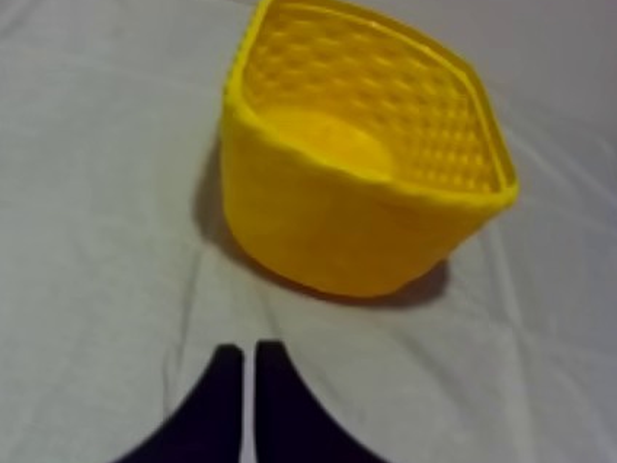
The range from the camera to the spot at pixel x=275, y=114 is 45.9 cm.
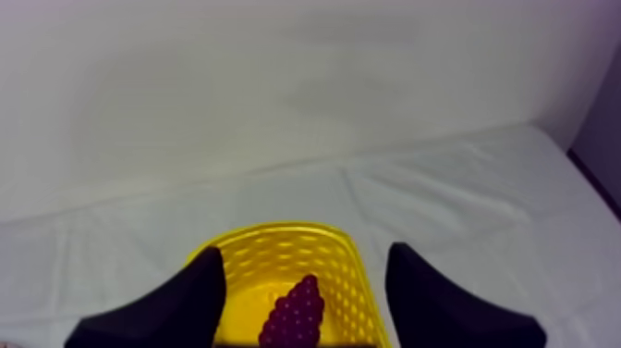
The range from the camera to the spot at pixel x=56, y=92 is 37.4 cm.
